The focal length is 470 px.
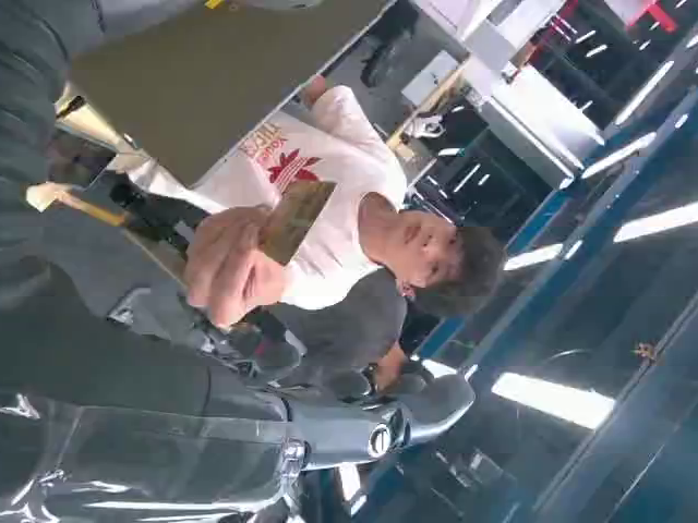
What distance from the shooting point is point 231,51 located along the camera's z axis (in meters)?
0.425

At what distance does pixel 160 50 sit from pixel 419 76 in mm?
2594

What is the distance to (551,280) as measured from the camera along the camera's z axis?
13.853 ft

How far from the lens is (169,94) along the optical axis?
409 millimetres

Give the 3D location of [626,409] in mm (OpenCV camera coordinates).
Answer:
(1338, 713, 2219)

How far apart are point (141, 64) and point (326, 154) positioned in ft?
2.001

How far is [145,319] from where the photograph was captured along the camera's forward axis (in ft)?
12.988

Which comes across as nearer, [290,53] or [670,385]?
[290,53]

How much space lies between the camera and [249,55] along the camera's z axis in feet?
1.384

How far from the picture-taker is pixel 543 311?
13.896 feet

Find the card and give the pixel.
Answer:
[297, 217]

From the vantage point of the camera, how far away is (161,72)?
417 millimetres

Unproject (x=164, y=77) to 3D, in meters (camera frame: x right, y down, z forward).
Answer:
(-0.161, -0.160, 0.415)

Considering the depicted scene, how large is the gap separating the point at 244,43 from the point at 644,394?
8.186ft

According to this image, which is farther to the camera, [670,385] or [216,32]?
[670,385]

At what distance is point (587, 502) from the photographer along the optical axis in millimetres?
2197

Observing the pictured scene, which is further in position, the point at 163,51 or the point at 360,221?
the point at 360,221

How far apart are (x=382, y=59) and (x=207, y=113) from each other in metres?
2.064
